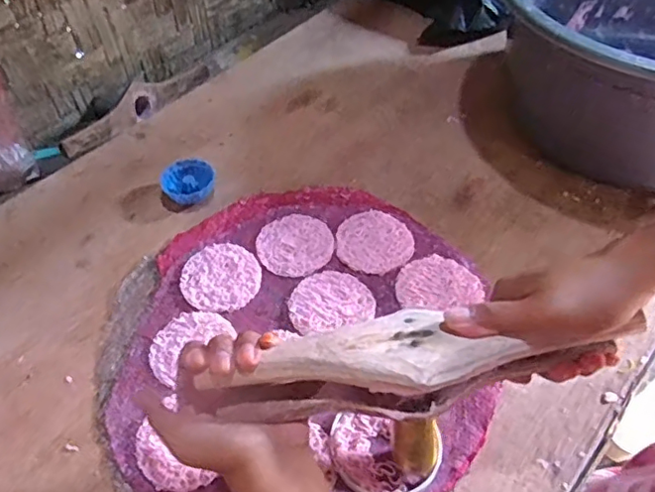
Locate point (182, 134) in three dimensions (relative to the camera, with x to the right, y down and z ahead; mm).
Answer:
(-191, -147, 745)

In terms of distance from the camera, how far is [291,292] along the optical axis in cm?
56.8

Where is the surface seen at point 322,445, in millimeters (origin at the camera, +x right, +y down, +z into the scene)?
(-4, 162, 464)

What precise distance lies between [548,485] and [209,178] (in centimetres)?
45.6

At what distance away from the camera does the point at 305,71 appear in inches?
33.31

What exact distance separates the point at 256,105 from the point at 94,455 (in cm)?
49.4

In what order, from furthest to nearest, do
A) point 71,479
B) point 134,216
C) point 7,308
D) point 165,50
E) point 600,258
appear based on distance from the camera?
1. point 165,50
2. point 134,216
3. point 7,308
4. point 71,479
5. point 600,258

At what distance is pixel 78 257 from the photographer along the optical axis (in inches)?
23.98

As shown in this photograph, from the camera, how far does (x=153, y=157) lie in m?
0.712

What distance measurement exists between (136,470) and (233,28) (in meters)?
0.829

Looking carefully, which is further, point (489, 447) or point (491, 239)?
point (491, 239)

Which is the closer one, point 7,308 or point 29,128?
point 7,308

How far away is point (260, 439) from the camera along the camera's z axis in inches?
14.62

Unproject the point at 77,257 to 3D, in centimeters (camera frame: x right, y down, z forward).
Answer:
(-27.2, 1.2, 60.9)

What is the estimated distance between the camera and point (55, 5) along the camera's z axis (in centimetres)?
77.8

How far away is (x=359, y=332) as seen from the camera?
1.263 ft

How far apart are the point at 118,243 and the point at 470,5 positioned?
622 millimetres

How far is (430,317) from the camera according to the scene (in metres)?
0.387

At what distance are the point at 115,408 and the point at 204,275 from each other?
15.4cm

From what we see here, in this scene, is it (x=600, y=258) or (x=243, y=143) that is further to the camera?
(x=243, y=143)

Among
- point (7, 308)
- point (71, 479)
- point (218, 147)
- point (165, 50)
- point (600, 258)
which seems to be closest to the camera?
point (600, 258)

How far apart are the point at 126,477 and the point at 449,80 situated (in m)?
0.646

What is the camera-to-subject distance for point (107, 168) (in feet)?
2.275
